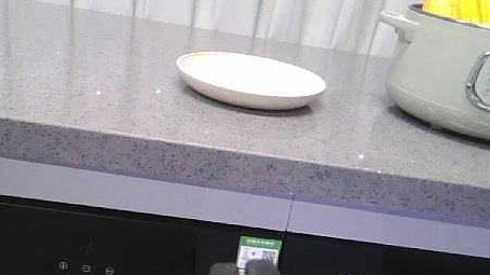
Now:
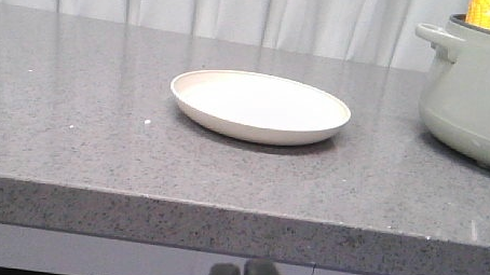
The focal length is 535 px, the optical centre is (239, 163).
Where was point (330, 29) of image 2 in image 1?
[315, 22]
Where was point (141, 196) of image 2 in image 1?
[157, 140]
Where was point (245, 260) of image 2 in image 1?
[238, 191]
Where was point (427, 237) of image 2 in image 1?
[379, 172]
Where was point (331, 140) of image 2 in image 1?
[310, 107]
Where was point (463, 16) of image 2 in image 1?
[420, 5]
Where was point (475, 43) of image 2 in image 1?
[425, 26]
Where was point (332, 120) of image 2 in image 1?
[310, 90]
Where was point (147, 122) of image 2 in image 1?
[158, 91]
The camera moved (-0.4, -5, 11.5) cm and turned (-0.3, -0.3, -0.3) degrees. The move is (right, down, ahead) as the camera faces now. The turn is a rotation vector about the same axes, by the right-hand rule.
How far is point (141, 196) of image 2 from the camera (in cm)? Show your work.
Same point in image 1: (157, 140)
Lens distortion: small
With the camera's turn undone = (157, 140) rotated by (0.3, 0.3, 0.3) degrees = (160, 137)
Disparity in y = 137 - 196 = -59 px
Pixels from centre = 137 - 163 = -26 px
Depth = (focal length · move down - pixels from centre · move ahead) / disparity = (535 · (-5) - (-26) · 11.5) / (-59) = (-2675 - (-299)) / (-59) = -2376 / (-59) = 40.3 cm
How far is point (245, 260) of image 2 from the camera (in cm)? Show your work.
Same point in image 1: (238, 191)
Lens distortion: small
With the camera's turn undone = (238, 191) rotated by (0.3, 0.3, 0.3) degrees = (241, 188)
Disparity in y = 188 - 260 = -72 px
Pixels from centre = 188 - 163 = 25 px
Depth = (focal length · move down - pixels from centre · move ahead) / disparity = (535 · (-5) - 25 · 11.5) / (-72) = (-2675 - 287.5) / (-72) = -2962.5 / (-72) = 41.1 cm
